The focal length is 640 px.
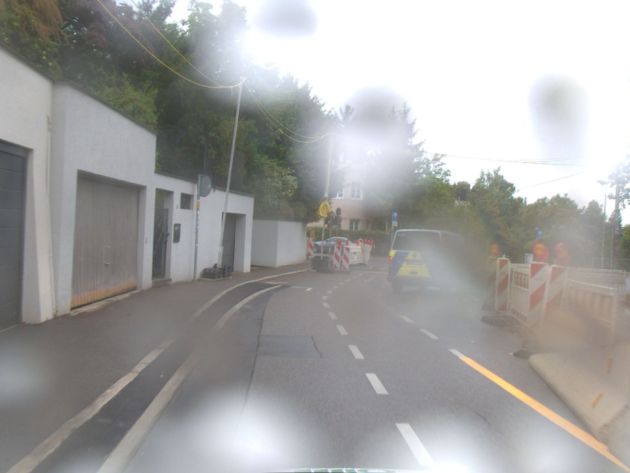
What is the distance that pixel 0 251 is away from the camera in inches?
330

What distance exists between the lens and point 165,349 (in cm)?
813

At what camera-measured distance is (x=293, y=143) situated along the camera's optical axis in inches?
1224

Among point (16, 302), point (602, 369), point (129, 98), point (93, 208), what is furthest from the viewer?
point (129, 98)

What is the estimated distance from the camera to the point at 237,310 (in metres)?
12.6

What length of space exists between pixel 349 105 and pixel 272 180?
48.4 metres

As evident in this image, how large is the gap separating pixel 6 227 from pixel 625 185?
29654 millimetres

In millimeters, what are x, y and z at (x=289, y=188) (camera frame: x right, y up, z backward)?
(-1188, 2087, -28990)

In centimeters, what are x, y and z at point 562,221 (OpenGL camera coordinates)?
(2163, 128, -5575)

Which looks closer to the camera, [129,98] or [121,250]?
[121,250]

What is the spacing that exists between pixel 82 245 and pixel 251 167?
1725 centimetres

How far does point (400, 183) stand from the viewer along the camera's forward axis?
53453 mm

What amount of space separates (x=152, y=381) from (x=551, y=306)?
5.41 meters

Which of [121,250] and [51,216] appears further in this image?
[121,250]

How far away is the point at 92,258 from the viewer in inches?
453

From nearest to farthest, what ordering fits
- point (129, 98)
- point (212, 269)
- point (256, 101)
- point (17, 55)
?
point (17, 55)
point (129, 98)
point (212, 269)
point (256, 101)

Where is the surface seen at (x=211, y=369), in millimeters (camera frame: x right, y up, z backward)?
(-1176, -1440, -7240)

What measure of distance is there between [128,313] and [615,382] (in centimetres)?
792

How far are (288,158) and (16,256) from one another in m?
21.6

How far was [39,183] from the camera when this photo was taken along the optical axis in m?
9.37

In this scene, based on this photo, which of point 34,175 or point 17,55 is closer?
point 17,55

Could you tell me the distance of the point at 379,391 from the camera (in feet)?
21.5

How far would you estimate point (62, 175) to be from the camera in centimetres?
988
